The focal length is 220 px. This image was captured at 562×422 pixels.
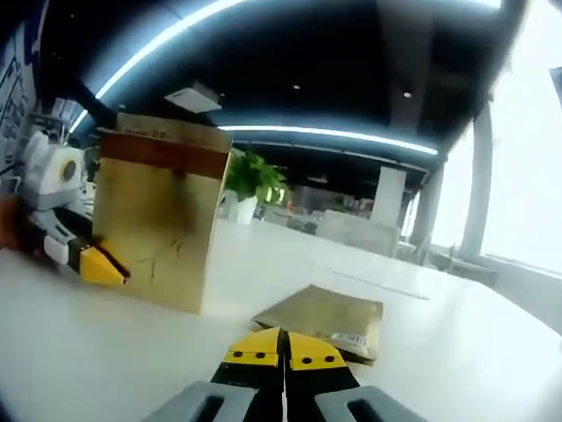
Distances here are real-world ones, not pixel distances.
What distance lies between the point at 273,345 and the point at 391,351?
0.168 m

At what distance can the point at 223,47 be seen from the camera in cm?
234.1

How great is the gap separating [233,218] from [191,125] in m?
0.782

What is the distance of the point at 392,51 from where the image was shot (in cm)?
170.0

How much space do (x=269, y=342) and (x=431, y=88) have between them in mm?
3209

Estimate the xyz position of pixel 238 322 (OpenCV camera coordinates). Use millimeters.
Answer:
(-43, 106, 190)

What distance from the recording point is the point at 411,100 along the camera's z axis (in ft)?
7.793

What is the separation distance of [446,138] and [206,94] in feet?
14.186

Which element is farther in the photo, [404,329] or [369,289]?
[369,289]

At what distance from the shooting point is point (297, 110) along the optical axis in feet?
11.990

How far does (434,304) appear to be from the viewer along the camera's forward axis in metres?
0.337

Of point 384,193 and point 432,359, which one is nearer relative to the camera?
point 432,359

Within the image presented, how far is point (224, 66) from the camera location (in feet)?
9.171

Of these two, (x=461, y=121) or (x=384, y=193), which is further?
(x=384, y=193)

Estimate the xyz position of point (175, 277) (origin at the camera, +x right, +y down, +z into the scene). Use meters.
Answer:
(-0.096, 0.058, 0.174)

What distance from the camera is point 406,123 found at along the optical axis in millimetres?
2940

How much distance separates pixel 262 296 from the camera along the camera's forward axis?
0.265 meters

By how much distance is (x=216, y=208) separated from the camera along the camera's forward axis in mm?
179

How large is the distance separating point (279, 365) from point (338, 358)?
0.025 meters

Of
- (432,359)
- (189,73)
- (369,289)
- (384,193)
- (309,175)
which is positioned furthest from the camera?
(309,175)

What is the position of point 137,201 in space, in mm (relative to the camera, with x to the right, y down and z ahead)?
(-124, -10, 161)

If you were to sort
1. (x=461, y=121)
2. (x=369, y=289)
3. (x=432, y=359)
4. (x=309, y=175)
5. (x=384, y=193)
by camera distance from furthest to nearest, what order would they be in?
1. (x=309, y=175)
2. (x=384, y=193)
3. (x=461, y=121)
4. (x=369, y=289)
5. (x=432, y=359)

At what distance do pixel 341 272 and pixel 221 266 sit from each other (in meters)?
0.275
